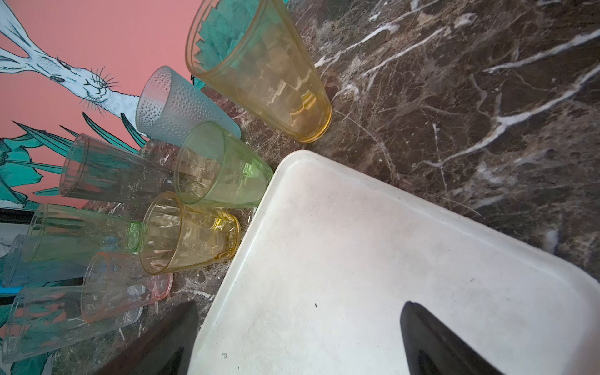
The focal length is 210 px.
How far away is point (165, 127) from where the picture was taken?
24.3 cm

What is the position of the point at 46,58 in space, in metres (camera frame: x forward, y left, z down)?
(0.337, 0.400, -0.204)

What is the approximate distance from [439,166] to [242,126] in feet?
0.895

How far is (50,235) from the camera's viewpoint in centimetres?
32.3

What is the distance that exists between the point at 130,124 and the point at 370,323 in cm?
58.5

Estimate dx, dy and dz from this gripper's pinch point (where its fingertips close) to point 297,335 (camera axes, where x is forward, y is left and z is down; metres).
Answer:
(0.122, -0.002, 0.085)

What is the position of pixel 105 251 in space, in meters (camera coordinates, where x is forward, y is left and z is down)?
(0.394, 0.359, 0.100)

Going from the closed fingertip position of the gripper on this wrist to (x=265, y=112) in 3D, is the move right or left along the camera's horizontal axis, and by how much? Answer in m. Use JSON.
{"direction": "left", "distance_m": 0.027}

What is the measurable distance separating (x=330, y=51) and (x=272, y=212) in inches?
8.21

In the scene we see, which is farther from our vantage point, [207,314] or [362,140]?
[207,314]

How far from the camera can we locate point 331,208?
0.227m

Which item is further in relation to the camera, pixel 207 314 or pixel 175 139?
pixel 207 314

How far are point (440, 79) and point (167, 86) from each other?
28.1 cm

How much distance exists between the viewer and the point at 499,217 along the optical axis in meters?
0.156

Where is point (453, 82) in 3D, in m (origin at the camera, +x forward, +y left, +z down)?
(0.190, -0.142, -0.095)

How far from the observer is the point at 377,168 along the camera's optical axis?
210 millimetres

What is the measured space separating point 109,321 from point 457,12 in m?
0.596

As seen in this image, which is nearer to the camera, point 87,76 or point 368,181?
point 368,181

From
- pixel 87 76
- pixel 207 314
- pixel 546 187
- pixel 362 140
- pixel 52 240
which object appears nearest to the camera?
pixel 546 187

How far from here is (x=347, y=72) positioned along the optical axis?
0.252 meters

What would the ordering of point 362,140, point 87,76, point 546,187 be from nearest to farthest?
point 546,187, point 362,140, point 87,76

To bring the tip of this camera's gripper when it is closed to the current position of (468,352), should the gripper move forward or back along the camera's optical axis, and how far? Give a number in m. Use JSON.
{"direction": "back", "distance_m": 0.033}

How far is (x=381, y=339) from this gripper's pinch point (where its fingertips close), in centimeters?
12.8

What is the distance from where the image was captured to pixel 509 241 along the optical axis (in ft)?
0.492

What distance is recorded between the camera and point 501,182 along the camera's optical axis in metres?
0.159

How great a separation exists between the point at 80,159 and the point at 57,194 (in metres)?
0.529

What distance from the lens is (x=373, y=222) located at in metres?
0.201
